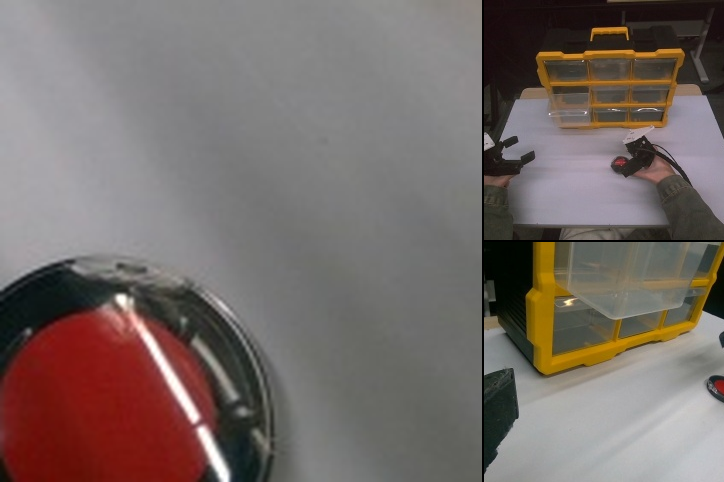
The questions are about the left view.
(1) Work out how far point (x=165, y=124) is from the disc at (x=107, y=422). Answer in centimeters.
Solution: 7.3 centimeters
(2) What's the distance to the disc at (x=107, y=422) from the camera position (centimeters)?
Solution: 13.7 centimeters
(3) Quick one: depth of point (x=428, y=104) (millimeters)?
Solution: 189 millimeters
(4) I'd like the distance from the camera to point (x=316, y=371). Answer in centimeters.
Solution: 15.6 centimeters
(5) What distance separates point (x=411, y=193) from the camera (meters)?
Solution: 0.177 meters
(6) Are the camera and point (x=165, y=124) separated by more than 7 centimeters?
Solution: Yep
